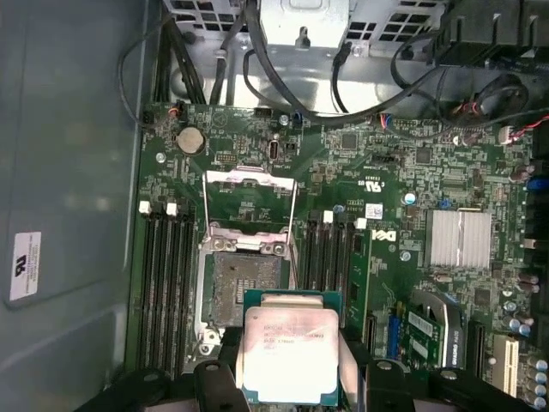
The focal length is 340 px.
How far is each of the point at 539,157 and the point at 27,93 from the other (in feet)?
1.073

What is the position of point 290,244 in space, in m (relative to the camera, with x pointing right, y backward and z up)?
(0.014, -0.259, -0.026)

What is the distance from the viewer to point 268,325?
15.4 centimetres

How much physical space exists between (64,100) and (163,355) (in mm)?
191

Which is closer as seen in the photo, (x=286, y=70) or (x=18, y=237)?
(x=18, y=237)

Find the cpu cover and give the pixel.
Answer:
(250,178)

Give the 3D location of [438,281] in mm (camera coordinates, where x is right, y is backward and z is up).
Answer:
(128, -260, -55)

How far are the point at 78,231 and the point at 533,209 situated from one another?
1.034ft

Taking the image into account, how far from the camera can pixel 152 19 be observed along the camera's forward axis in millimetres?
267

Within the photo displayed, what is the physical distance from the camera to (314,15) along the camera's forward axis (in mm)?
185

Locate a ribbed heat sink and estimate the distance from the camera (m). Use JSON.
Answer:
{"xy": [460, 239], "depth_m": 0.251}

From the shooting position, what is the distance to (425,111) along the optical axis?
0.906ft

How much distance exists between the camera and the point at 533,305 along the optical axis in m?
0.255

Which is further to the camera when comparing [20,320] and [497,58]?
[497,58]

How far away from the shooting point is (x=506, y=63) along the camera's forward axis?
0.658ft

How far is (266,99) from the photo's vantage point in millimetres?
275

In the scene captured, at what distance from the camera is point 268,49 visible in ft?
0.632

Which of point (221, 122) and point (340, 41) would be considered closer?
point (340, 41)

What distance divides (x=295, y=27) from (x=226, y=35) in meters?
0.116
